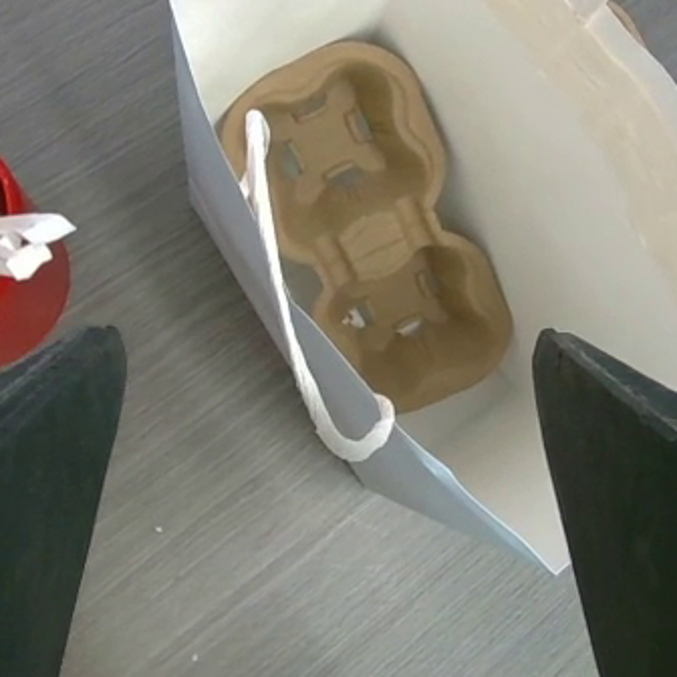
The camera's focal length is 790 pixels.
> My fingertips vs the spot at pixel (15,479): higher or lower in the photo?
The fingertips are higher in the photo.
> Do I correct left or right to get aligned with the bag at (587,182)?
Confirmed: right.
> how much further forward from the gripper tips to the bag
About 14.2 cm along the axis.
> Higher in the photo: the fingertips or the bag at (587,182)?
In the photo, the bag at (587,182) appears higher than the fingertips.
